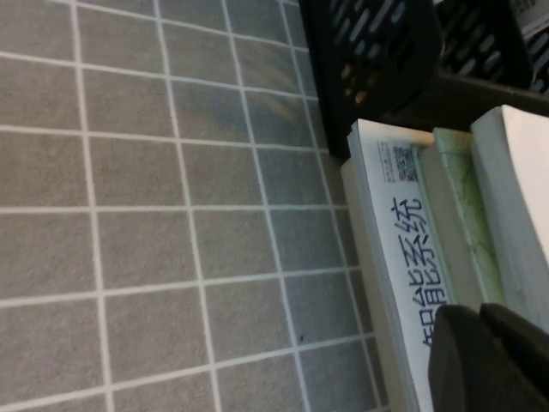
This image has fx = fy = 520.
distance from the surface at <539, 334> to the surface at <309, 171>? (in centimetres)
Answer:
Approximately 25 cm.
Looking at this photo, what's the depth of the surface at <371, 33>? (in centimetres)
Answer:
Its depth is about 34 cm.
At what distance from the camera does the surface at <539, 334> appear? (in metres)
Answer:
About 0.10 m.
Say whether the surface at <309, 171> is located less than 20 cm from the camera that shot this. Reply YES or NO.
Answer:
NO
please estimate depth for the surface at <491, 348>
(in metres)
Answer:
Close to 0.09 m.
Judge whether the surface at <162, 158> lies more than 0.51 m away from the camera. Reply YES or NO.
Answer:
NO
